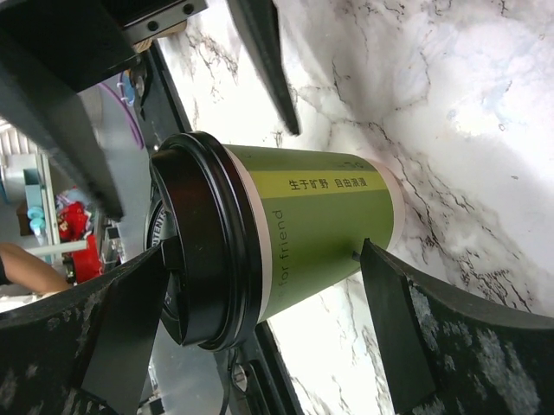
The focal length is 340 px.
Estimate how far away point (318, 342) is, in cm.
25.5
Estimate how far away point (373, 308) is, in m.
0.133
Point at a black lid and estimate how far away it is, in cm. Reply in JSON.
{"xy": [214, 297], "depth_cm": 11.0}
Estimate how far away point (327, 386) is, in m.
0.253
